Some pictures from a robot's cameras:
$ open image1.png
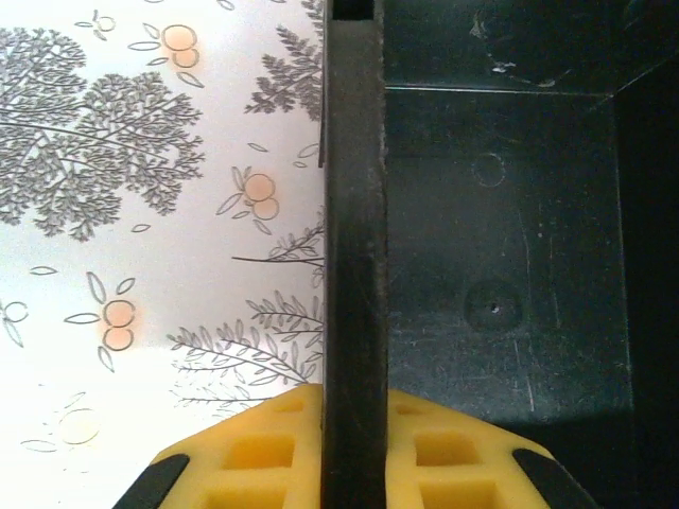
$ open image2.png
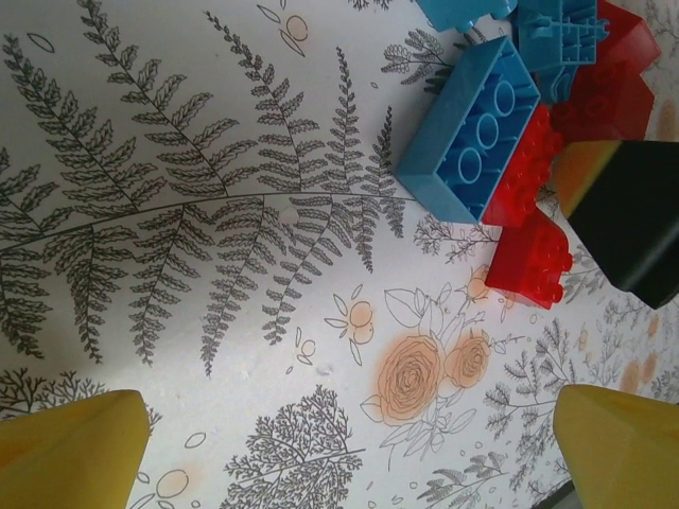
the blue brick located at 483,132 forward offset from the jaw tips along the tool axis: 92 millimetres
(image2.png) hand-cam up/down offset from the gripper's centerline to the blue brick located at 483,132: up 46 millimetres
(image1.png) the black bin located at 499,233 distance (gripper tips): 81 millimetres
